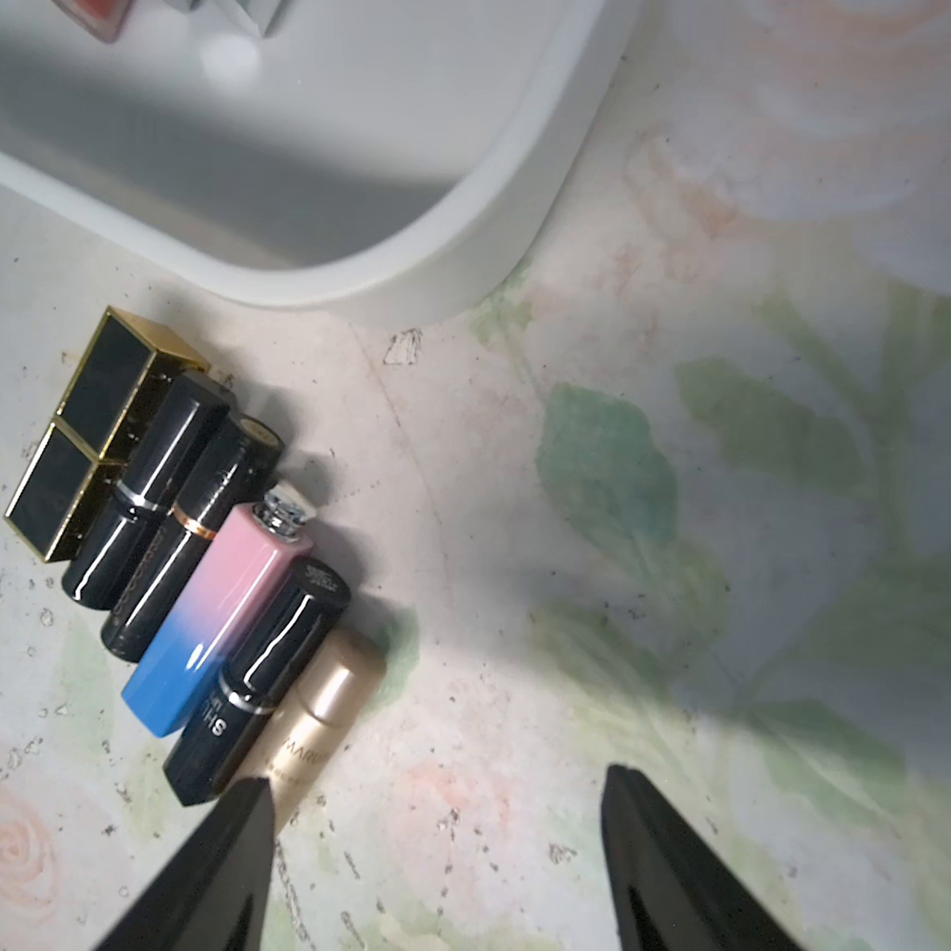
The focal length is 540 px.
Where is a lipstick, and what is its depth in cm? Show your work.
Pixel: (269, 658)
Opposite edges: (176, 792), (327, 567)
Span in pixels = √((327 − 176)² + (792 − 567)²) = 271 px
Physical span ≈ 7.6 cm
Depth = focal length × physical span / span in pixels = 540 × 7.6 / 271 = 15.1 cm
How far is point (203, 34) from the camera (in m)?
0.175
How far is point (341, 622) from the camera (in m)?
0.164
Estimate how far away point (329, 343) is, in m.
0.164
